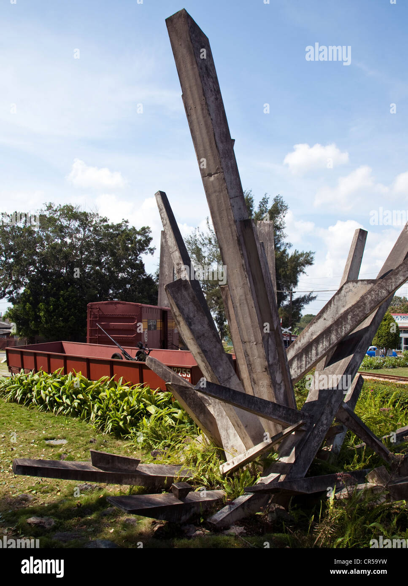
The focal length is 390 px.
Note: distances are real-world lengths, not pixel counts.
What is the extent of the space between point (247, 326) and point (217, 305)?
30980mm

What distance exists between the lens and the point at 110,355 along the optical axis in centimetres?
1153

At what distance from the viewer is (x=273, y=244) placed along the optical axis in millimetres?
5543

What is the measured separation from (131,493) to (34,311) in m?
27.8

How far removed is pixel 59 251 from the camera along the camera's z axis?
31562 mm

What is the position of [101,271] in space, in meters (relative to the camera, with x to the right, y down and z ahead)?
(-8.71, -1.81, 32.75)

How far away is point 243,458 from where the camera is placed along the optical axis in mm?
3791

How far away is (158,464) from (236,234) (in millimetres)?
2720

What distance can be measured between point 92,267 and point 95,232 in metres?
3.29

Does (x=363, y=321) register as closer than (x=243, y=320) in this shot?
No

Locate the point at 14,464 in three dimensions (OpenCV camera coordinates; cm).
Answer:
(-167, 150, 338)

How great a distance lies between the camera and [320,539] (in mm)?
3338

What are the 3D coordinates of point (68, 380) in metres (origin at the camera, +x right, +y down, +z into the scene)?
(-3.01, 1.94, 8.60)

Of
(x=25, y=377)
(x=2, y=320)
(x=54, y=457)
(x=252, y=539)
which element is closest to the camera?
(x=252, y=539)

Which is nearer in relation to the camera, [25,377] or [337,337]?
[337,337]

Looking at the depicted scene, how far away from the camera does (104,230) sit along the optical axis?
34125 mm

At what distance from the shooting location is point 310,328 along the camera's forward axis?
482 cm

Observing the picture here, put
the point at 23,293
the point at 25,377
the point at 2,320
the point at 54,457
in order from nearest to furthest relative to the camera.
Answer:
the point at 54,457
the point at 25,377
the point at 23,293
the point at 2,320

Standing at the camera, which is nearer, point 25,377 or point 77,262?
point 25,377

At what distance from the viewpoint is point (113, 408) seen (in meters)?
7.05

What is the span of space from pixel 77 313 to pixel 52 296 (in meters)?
2.53

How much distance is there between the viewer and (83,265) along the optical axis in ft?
107

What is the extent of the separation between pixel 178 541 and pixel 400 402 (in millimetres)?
6237
